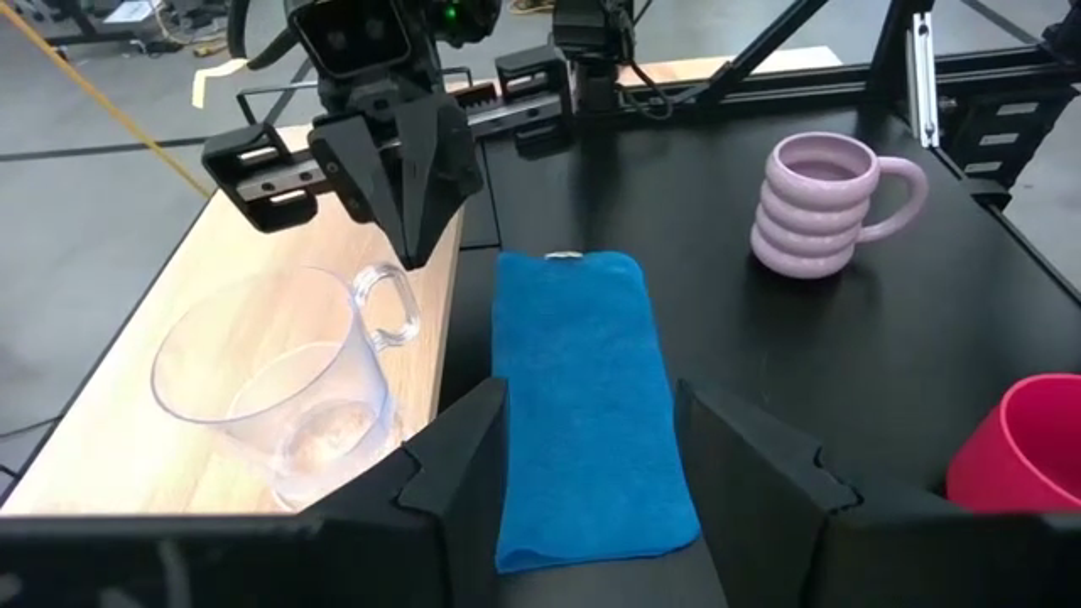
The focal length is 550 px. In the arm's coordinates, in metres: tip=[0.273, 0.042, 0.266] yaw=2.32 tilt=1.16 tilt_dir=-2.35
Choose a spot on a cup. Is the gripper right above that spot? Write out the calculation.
Cup: pixel (223, 387)
Spot straight below the gripper: below the picture
Offset right in the picture: about -0.138 m
Offset up in the picture: about 0.060 m
Picture right, in the arm's axes = (cos(yaw), sin(yaw)) = (cos(2.32), sin(2.32)) = (-0.681, 0.732)
Picture up, in the arm's axes = (-sin(yaw), cos(yaw)) = (-0.732, -0.681)
Move = offset right * picture right + offset up * picture up = -0.138 * (-0.681, 0.732) + 0.060 * (-0.732, -0.681) = (0.050, -0.142) m
New position = tip + move = (0.273, 0.042) + (0.050, -0.142) = (0.323, -0.100) m
Distance to move = sqrt(0.050^2 + (-0.142)^2) = 0.151 m
Lined up (within 0.02 m)? 0.151 >= 0.02, so no
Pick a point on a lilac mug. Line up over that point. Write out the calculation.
Lilac mug: pixel (798, 225)
Spot straight below the gripper: below the picture
Offset right in the picture: about 0.182 m
Offset up in the picture: about 0.312 m
Picture right, in the arm's axes = (cos(yaw), sin(yaw)) = (cos(2.32), sin(2.32)) = (-0.681, 0.732)
Picture up, in the arm's axes = (-sin(yaw), cos(yaw)) = (-0.732, -0.681)
Move = offset right * picture right + offset up * picture up = 0.182 * (-0.681, 0.732) + 0.312 * (-0.732, -0.681) = (-0.352, -0.079) m
New position = tip + move = (0.273, 0.042) + (-0.352, -0.079) = (-0.079, -0.037) m
Distance to move = sqrt((-0.352)^2 + (-0.079)^2) = 0.361 m
Lined up already (within 0.02 m)? 0.361 >= 0.02, so no
